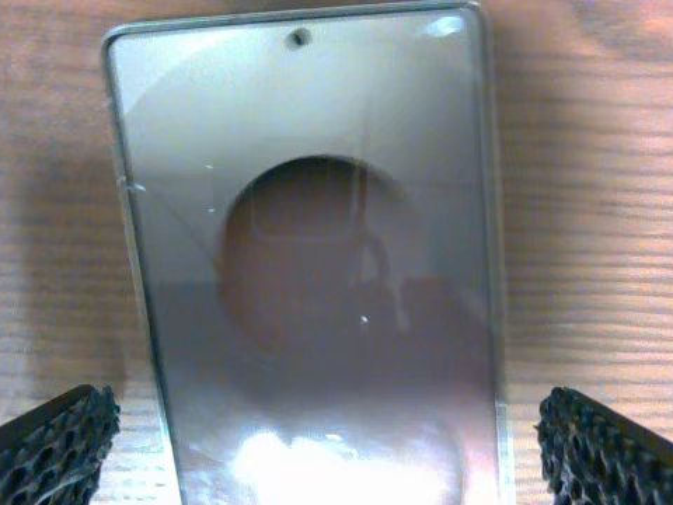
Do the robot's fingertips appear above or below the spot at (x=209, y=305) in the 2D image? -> Below
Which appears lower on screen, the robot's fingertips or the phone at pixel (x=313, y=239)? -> The robot's fingertips
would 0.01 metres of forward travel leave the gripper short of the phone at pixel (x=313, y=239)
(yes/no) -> Yes
